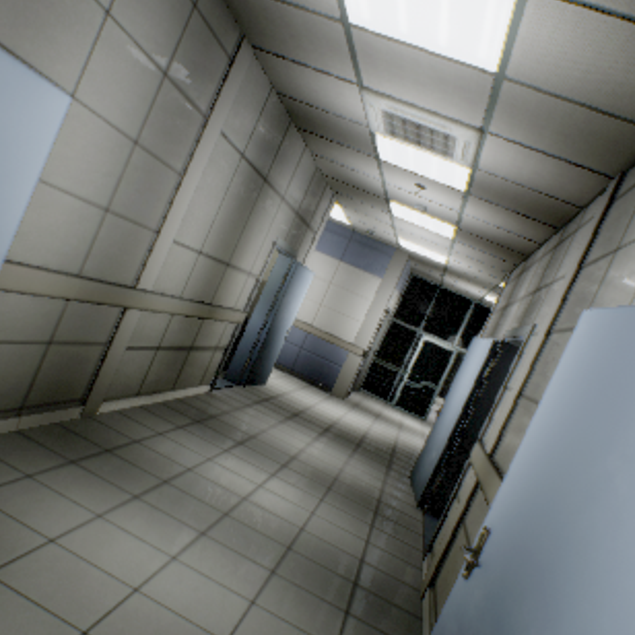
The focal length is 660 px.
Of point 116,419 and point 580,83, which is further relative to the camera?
point 116,419

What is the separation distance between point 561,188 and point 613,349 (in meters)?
3.60

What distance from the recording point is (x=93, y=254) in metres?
4.41

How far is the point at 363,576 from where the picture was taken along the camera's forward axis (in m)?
4.67

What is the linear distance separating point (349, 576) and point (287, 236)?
531 cm

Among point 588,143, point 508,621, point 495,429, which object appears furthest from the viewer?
point 495,429

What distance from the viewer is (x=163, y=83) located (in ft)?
14.3

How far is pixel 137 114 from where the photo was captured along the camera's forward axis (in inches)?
165

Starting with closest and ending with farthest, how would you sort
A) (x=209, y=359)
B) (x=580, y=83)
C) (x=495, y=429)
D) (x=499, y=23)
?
1. (x=499, y=23)
2. (x=580, y=83)
3. (x=495, y=429)
4. (x=209, y=359)

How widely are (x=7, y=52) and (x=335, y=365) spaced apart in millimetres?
11262

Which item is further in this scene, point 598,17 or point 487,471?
point 487,471

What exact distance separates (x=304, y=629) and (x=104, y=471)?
1.74 metres

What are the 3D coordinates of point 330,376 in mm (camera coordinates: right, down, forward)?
(241, 1232, 13717)

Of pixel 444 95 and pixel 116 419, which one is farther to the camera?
pixel 116 419

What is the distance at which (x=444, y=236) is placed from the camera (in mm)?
9900

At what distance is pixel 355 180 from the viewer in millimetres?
8697

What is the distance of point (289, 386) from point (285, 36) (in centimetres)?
813

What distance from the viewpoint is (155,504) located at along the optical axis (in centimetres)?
424

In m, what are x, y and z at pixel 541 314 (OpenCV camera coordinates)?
(1.82, -0.02, 5.53)

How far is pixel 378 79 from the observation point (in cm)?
485

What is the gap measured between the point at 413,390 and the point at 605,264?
12723mm

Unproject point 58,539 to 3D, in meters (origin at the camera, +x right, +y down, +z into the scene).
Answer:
(-1.32, 1.13, 3.27)

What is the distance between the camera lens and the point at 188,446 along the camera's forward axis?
5785mm
